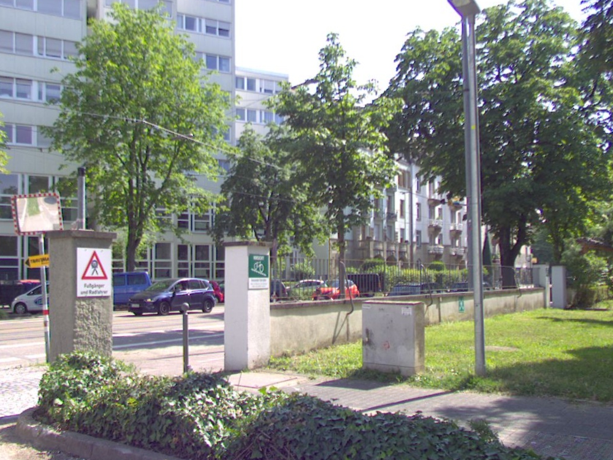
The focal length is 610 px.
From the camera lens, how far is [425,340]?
8.23 meters

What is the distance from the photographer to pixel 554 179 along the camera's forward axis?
94.8 ft

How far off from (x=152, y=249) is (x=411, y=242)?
138 ft

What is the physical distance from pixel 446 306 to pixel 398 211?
201ft

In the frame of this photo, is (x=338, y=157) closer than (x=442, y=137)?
Yes

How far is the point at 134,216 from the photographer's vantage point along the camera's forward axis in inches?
1430

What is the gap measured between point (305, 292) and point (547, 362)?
3812mm

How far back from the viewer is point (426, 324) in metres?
8.32

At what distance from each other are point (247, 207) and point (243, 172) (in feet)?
7.79

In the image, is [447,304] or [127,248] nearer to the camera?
[447,304]

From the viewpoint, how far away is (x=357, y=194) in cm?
2109

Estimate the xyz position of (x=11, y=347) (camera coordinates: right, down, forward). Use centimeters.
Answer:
(-689, 266, 1365)

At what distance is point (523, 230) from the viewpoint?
34350 millimetres

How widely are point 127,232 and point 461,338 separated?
1238 inches

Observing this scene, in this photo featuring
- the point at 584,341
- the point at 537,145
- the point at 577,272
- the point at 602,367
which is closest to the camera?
the point at 602,367

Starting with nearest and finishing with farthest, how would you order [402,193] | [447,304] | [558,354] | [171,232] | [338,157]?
[558,354]
[447,304]
[338,157]
[171,232]
[402,193]

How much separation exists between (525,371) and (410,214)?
71.3 metres

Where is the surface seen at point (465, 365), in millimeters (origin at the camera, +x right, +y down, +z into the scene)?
(2142, 1787, 8456)

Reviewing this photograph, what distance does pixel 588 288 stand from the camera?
87.9ft

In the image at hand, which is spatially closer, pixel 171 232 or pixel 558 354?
pixel 558 354

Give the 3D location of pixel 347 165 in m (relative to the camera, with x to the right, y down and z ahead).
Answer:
(1.24, -1.94, 19.52)

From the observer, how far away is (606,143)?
32.1m

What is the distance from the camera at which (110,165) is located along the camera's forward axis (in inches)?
1379
